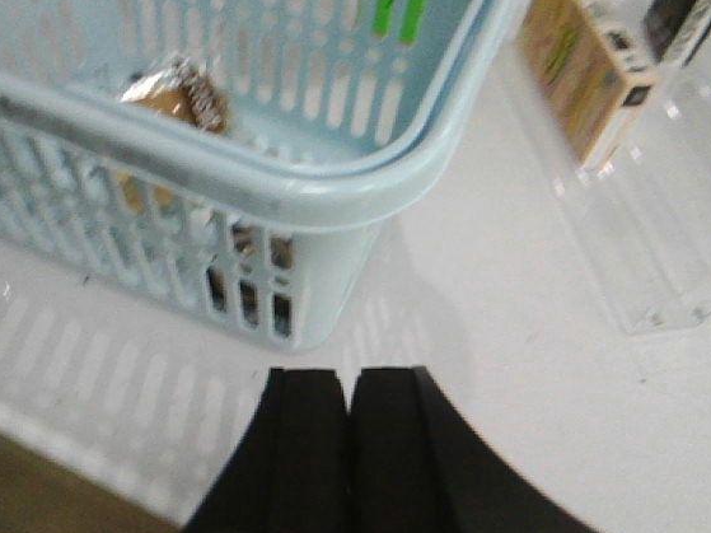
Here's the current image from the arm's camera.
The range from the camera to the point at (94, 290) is 39cm.
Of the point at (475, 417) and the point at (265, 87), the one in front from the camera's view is the point at (475, 417).
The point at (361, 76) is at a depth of 42cm.
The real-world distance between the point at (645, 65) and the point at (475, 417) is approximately 27cm.
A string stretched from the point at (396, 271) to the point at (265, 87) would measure 17cm.
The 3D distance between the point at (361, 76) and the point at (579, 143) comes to 19cm.
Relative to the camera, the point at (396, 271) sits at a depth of 43cm.
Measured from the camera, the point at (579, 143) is 49cm away.
